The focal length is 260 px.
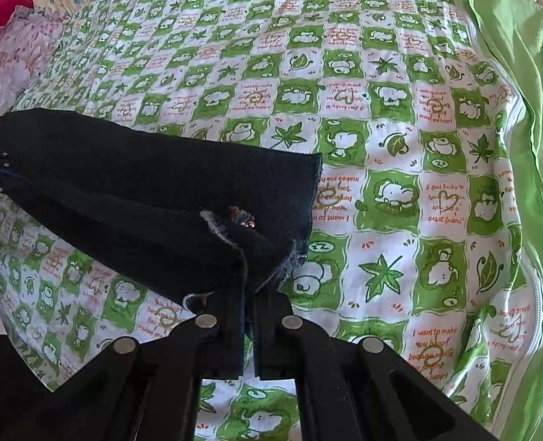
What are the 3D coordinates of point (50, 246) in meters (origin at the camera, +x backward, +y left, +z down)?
(-0.215, 0.244, 0.034)

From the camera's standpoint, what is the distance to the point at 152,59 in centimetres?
29.5

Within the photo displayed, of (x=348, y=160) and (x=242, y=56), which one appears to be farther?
(x=242, y=56)

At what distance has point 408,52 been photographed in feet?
0.67

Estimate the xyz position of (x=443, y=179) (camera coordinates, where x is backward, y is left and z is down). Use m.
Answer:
(-0.158, -0.125, -0.026)

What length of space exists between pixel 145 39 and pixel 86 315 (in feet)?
1.37

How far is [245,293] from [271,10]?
1.213 ft

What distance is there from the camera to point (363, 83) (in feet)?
0.65

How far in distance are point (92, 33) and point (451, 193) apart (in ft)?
2.34

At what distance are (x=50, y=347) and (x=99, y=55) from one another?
18.74 inches

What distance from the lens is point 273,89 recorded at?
0.719ft

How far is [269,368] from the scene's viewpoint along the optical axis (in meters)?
0.07

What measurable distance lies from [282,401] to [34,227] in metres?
0.33

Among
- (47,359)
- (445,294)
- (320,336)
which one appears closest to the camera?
(320,336)

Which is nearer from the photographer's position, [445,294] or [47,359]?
[445,294]

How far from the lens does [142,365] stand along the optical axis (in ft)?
0.20

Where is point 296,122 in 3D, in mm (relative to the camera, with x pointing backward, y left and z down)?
(-198, -21, -77)

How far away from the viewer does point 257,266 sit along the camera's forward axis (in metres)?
0.12

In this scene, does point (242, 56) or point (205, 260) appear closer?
point (205, 260)

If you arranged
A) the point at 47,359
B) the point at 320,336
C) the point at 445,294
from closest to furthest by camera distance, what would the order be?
the point at 320,336 → the point at 445,294 → the point at 47,359

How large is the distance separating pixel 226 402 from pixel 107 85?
1.349 feet

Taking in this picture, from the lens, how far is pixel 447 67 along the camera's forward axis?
188 mm

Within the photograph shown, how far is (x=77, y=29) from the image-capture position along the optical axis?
387mm
